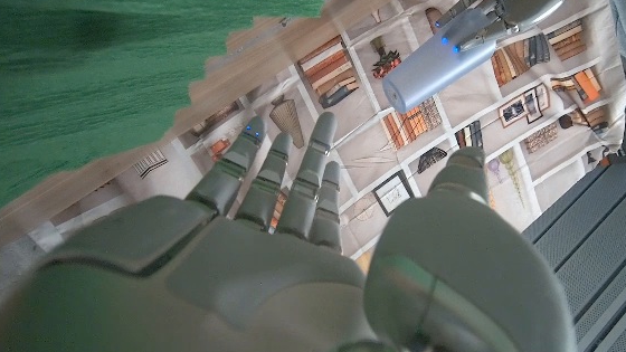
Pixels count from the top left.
The point at (521, 36) and the point at (610, 216): how much farther off is the second one, in metres? Answer: 0.614m
The point at (430, 89) and the point at (379, 207): how much farther off is the second one, in metres? Answer: 0.340m
The point at (364, 73) and the point at (542, 176): how much farther off is the second one, in metres? Answer: 0.156m
How far away does the point at (559, 28) sit from the point where this was shot, in metres? Answer: 0.811m
What is the Euclidean distance between the point at (364, 73) and the point at (542, 176), in metres? Answer: 0.729m
